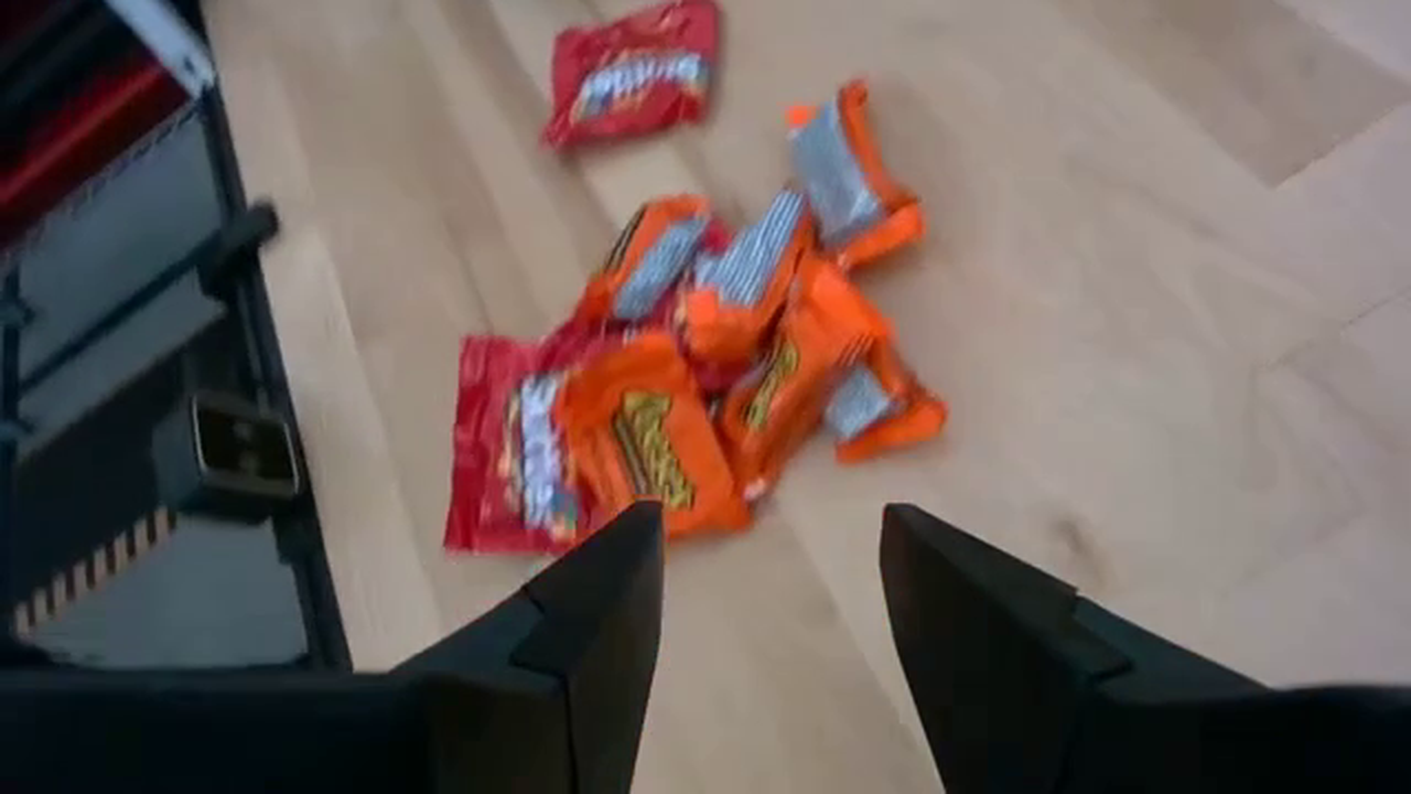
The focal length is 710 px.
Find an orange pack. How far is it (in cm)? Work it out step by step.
Position in the image: (629, 411)
Edges: (604, 356), (683, 534)
Size in the image = √((683 - 604)² + (534 - 356)²) = 195 px
Actual size ≈ 6.9 cm
Distance from the camera = focal length · actual size / size in the image = 710 · 6.9 / 195 = 25.1 cm
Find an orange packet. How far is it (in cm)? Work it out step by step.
Position in the image: (834, 327)
Edges: (728, 453), (856, 290)
Size in the image = √((856 - 728)² + (453 - 290)²) = 207 px
Actual size ≈ 7.1 cm
Distance from the camera = focal length · actual size / size in the image = 710 · 7.1 / 207 = 24.4 cm
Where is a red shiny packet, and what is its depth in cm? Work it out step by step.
Position in the image: (633, 65)
Edges: (555, 93), (717, 52)
Size in the image = √((717 - 555)² + (93 - 52)²) = 167 px
Actual size ≈ 8.0 cm
Distance from the camera = focal length · actual size / size in the image = 710 · 8.0 / 167 = 34.0 cm
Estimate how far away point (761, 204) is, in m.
0.289
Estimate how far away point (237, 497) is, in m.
0.293
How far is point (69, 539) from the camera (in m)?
1.619
